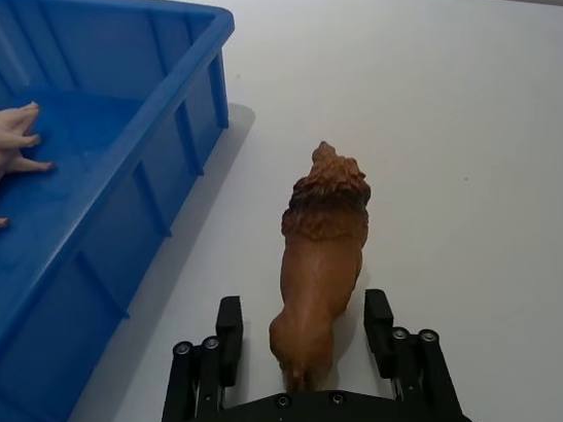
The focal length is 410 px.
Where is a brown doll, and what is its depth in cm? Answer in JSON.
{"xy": [319, 255], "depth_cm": 14.4}
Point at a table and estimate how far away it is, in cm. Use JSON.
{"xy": [499, 142], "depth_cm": 26.6}
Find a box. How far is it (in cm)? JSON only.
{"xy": [185, 19], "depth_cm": 23.6}
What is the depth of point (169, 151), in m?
0.19
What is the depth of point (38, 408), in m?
0.14
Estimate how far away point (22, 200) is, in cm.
22.8
